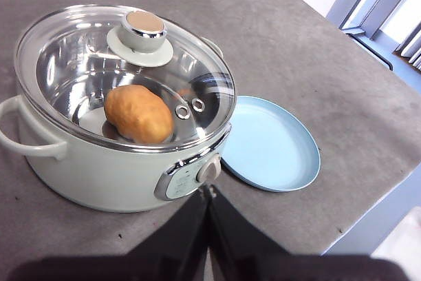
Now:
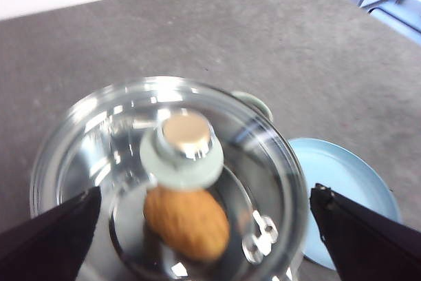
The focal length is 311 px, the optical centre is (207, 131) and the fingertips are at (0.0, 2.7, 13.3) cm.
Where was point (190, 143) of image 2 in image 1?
[147, 30]
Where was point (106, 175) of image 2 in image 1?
[82, 80]
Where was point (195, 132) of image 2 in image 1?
[152, 25]
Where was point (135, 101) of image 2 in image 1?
[111, 23]
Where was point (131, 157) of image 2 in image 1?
[103, 75]
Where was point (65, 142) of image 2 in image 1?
[51, 33]
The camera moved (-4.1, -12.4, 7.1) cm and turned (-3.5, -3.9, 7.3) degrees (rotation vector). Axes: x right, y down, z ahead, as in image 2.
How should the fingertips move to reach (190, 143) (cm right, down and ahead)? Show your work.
Same point in image 1: (147, 30)
Lens distortion: small
Corrected for the turn = (147, 30) rotated by (3.5, 3.9, -7.3) degrees = (154, 17)
Disparity in y = 17 - 143 = -126 px
Pixels from centre = 17 - 131 = -114 px
Depth = (focal length × move down - pixels from centre × move ahead) / disparity = (311 × (-12.4) - (-114) × 7.1) / (-126) = (-3856.4 - (-809.4)) / (-126) = -3047 / (-126) = 24.2 cm
Right of the camera = (x - centre x) × depth / focal length = (190 - 207) × 24.2 / 311 = -1.3 cm
Down from the camera = (y - centre y) × depth / focal length = (143 - 131) × 24.2 / 311 = 0.9 cm
From the fingertips = (right, down, depth) - fingertips = (-1.3, 0.9, 24.2) - (0.0, 2.7, 13.3) = (-1.3, -1.8, 10.9) cm
Would the fingertips close on that exact spot? no
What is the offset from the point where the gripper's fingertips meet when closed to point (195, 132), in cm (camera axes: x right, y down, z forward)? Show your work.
Same point in image 1: (152, 25)
Lens distortion: small
Corrected for the turn = (152, 25) rotated by (3.5, 3.9, -7.3) degrees = (158, 11)
Disparity in y = 11 - 132 = -121 px
Pixels from centre = 11 - 131 = -120 px
Depth = (focal length × move down - pixels from centre × move ahead) / disparity = (311 × (-12.4) - (-120) × 7.1) / (-121) = (-3856.4 - (-852)) / (-121) = -3004.4 / (-121) = 24.8 cm
Right of the camera = (x - centre x) × depth / focal length = (195 - 207) × 24.8 / 311 = -1.0 cm
Down from the camera = (y - centre y) × depth / focal length = (132 - 131) × 24.8 / 311 = 0.1 cm
From the fingertips = (right, down, depth) - fingertips = (-1.0, 0.1, 24.8) - (0.0, 2.7, 13.3) = (-1.0, -2.6, 11.5) cm
Would the fingertips close on that exact spot? no
